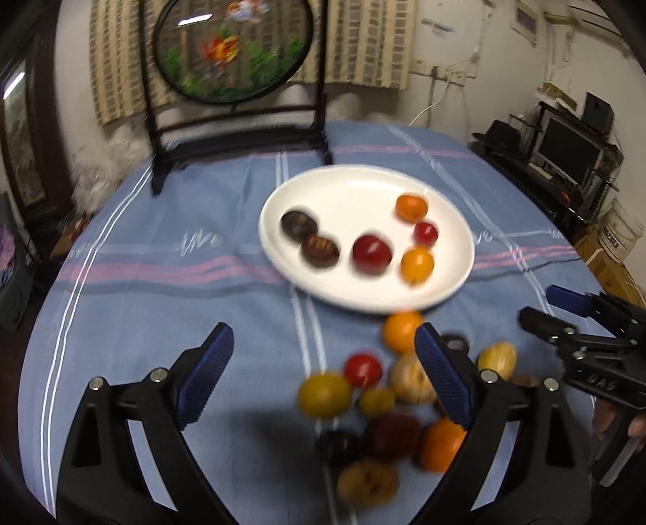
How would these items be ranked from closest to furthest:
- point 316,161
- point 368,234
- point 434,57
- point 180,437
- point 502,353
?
point 180,437 → point 502,353 → point 368,234 → point 316,161 → point 434,57

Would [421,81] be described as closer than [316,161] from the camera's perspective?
No

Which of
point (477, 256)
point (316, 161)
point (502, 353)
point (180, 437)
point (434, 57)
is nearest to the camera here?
point (180, 437)

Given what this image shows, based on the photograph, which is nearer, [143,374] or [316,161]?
[143,374]

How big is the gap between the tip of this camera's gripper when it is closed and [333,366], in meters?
0.083

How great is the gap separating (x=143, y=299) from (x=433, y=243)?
0.338m

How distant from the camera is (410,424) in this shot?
129mm

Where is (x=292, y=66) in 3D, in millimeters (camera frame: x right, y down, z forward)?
(-56, -350, 358)

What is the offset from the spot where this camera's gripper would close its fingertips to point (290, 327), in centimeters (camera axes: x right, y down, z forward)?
(-2.8, 2.7, 8.0)

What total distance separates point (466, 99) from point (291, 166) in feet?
3.976

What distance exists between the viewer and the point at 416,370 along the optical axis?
0.163 metres

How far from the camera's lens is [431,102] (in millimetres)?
998

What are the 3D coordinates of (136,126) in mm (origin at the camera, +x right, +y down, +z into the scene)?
(-903, -629, 826)

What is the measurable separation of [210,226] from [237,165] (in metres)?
0.188

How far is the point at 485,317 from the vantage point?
220 millimetres

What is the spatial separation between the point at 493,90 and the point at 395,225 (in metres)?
1.412

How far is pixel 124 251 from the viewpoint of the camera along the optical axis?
0.857ft

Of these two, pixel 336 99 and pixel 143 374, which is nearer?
pixel 143 374

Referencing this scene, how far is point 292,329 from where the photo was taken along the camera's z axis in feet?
0.686

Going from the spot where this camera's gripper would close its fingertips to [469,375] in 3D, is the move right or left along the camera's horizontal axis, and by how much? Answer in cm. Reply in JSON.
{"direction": "right", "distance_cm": 5.0}

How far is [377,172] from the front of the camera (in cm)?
36.5

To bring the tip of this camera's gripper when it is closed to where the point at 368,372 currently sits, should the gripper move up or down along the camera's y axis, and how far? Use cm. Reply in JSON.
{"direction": "down", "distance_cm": 5.1}

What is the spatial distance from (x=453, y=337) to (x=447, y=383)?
0.446 ft

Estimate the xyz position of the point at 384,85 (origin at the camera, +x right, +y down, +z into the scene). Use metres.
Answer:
(0.262, -0.722, 0.846)

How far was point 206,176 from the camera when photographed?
1.312 feet

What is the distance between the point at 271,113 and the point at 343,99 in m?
0.733

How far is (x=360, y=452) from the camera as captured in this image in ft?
0.422
